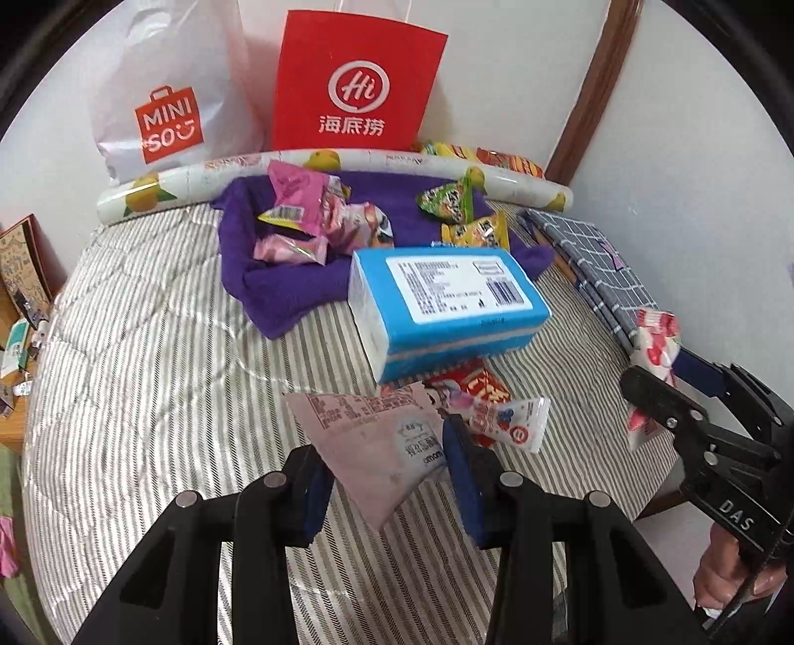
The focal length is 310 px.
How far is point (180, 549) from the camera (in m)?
0.045
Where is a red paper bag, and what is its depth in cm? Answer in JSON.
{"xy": [348, 86], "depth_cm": 30.0}
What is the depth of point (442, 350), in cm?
22.1
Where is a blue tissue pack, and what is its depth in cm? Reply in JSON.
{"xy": [428, 307], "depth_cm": 20.4}
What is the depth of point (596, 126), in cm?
48.8
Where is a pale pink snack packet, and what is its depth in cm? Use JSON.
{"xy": [378, 444], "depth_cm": 10.0}
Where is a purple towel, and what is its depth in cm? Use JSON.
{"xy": [277, 294], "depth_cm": 22.2}
